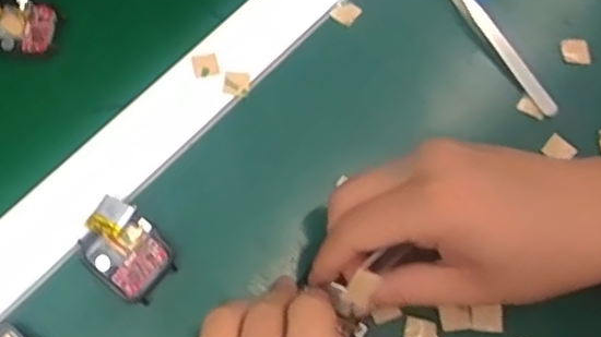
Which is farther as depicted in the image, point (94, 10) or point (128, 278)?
point (94, 10)

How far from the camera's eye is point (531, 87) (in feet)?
1.330

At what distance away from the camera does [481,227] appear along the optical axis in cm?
29.1

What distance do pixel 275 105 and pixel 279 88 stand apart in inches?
0.54

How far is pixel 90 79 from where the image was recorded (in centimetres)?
107.1

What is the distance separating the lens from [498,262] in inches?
11.80

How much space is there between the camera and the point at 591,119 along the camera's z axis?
412mm

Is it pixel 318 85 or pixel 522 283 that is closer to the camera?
pixel 522 283

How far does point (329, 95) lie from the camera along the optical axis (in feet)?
1.677

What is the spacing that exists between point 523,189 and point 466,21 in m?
0.150

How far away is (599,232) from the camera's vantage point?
0.303 meters

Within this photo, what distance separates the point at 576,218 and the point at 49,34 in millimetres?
289

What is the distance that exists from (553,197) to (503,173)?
0.022 meters

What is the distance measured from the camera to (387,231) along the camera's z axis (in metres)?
0.302

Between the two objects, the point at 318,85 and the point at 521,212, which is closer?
the point at 521,212

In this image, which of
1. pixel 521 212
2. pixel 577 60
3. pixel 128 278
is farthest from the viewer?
pixel 577 60

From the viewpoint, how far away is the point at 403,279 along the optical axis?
324 mm

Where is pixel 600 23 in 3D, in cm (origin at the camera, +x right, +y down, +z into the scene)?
(18.0, -9.0, 43.3)

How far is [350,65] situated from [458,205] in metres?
0.225

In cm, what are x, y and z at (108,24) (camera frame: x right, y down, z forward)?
(-32.5, -24.5, 105.2)

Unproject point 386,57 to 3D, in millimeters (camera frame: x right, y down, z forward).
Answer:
(59, -80, 478)

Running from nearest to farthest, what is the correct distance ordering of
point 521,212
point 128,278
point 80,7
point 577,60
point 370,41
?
point 521,212, point 128,278, point 577,60, point 370,41, point 80,7
